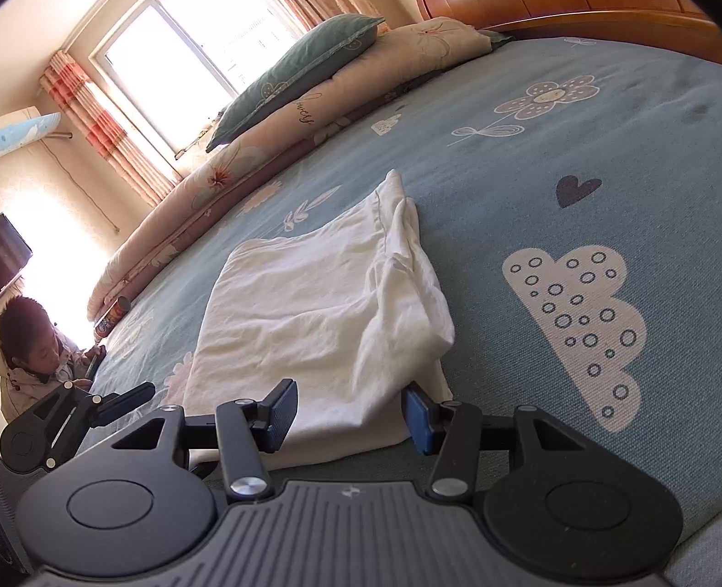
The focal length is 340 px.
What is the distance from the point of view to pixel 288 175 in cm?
83.5

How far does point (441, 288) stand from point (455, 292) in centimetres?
1.3

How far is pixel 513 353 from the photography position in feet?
0.540

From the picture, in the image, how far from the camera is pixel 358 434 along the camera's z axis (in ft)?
0.498

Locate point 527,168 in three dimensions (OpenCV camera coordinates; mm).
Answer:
(153, -116, 267)

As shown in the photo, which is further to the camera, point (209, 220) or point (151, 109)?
point (151, 109)

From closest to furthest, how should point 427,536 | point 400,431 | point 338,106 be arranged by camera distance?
point 427,536, point 400,431, point 338,106

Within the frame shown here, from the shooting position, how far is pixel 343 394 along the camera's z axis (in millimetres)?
162

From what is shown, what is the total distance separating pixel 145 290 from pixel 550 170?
50.73 inches

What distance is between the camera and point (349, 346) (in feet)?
0.587

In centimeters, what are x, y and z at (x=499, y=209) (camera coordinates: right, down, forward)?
(11.2, -6.9, 25.2)

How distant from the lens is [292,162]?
0.942m

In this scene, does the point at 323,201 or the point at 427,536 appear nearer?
the point at 427,536

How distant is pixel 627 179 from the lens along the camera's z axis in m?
0.182

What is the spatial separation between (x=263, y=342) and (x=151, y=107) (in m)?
3.020

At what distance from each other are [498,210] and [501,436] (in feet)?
0.691

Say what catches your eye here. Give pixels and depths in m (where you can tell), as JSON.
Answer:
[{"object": "window", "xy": [193, 55]}, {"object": "seated person", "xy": [29, 343]}, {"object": "teal pillow", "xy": [294, 73], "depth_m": 0.864}, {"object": "long floral bolster", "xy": [317, 114], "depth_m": 0.852}, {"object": "bed", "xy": [568, 146], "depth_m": 0.252}, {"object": "small can", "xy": [111, 315], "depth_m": 1.028}]

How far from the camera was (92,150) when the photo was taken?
203.9 cm
